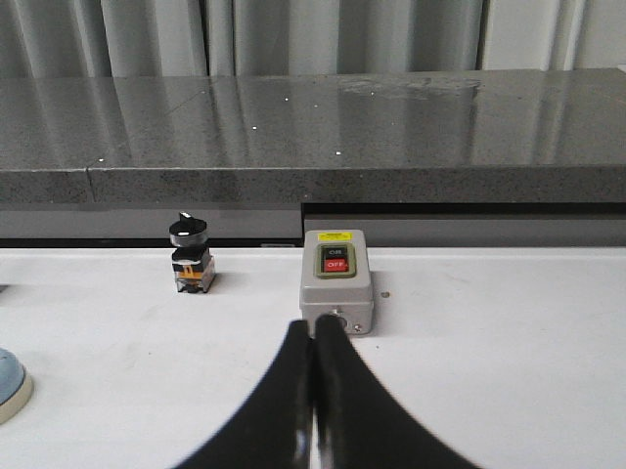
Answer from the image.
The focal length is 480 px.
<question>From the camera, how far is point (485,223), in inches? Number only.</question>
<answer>20.6</answer>
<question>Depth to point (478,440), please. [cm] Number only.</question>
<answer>30.9</answer>
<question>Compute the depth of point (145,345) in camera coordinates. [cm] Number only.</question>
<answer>40.1</answer>
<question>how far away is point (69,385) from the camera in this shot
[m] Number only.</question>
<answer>0.361</answer>
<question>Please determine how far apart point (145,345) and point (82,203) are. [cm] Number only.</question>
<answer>21.5</answer>
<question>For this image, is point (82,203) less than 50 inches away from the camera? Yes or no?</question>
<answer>Yes</answer>
